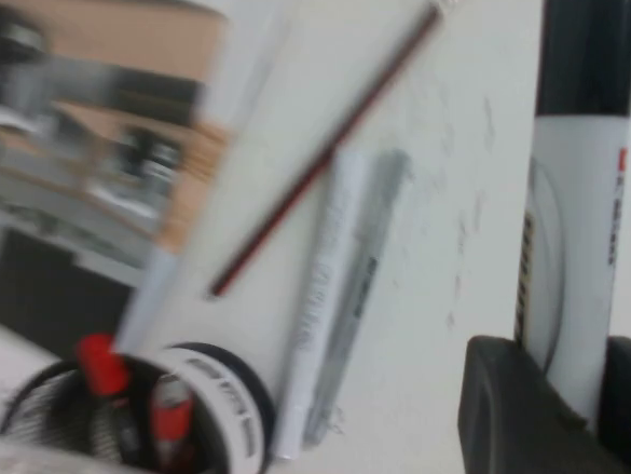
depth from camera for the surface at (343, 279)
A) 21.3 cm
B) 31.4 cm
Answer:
B
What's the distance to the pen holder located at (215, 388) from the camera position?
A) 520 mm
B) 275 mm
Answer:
B
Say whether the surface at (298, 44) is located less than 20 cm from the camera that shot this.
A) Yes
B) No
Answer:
B
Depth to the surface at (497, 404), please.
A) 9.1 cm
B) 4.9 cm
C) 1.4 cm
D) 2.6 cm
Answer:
A
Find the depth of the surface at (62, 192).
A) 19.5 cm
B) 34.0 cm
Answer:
B
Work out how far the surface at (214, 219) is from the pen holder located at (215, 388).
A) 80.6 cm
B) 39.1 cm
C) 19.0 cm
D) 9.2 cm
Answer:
D
